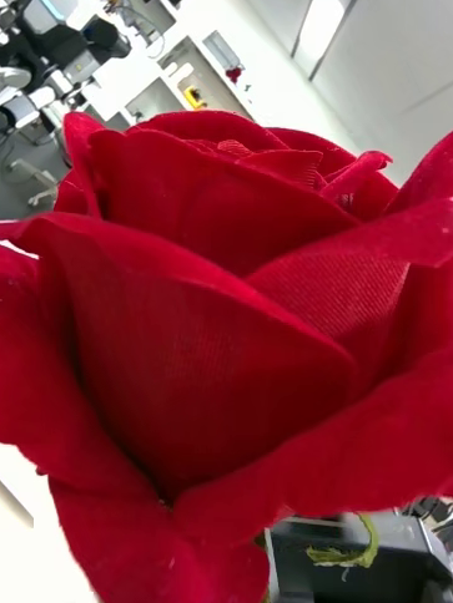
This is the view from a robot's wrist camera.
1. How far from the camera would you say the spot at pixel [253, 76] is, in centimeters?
531.9 cm
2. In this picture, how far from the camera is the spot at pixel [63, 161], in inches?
176.7 in
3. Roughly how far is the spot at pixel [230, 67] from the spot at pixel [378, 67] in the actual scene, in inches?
77.9 in
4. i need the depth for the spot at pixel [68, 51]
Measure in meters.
1.833 m
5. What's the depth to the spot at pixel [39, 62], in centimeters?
186.9 cm
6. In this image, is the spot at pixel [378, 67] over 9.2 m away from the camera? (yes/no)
No
